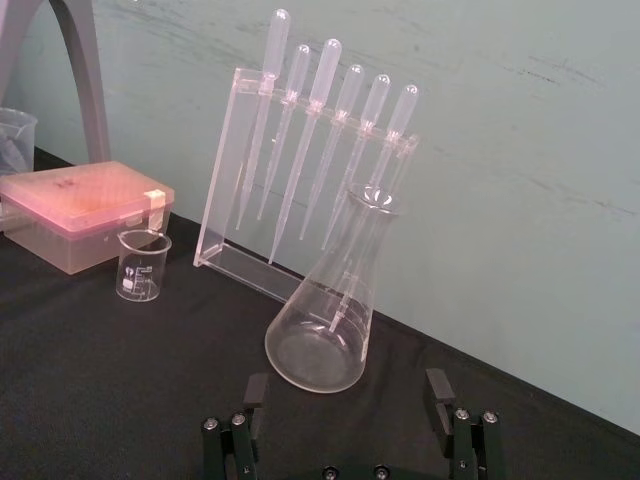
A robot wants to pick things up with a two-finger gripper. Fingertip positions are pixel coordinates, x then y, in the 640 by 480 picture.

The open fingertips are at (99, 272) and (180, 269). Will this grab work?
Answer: Yes

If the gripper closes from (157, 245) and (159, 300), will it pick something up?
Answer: Yes

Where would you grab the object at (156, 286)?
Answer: [[100, 266], [179, 273]]

